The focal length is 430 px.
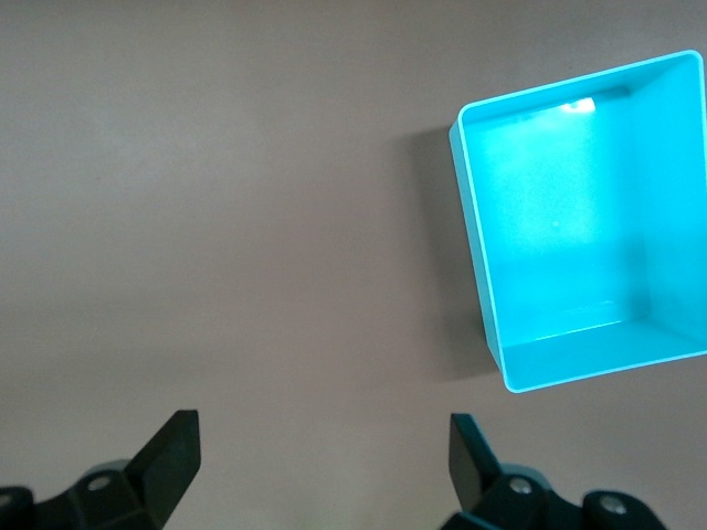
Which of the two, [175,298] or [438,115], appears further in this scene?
[175,298]

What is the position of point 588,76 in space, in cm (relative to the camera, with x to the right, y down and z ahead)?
(22.8, -18.7, 41.6)

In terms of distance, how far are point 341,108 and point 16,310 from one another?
51.6 centimetres

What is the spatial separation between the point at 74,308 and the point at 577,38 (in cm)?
72.7

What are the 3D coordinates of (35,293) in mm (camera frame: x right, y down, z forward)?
(-432, 36, 571)

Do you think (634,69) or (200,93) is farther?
(200,93)

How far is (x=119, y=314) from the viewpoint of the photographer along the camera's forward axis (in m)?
0.576

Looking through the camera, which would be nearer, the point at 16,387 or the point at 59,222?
the point at 59,222

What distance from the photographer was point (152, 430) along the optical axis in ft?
1.997

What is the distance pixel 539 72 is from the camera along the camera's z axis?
0.510 m

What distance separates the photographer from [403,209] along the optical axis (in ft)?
1.784

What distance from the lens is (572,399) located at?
590 mm

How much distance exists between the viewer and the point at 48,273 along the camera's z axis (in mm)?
566

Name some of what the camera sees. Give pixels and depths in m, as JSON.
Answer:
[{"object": "bin", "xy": [664, 353], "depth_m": 0.474}]

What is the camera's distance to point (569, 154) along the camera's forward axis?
0.526 meters

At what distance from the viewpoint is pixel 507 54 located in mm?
507

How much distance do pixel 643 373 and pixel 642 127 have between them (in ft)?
1.071

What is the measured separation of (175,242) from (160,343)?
144 millimetres
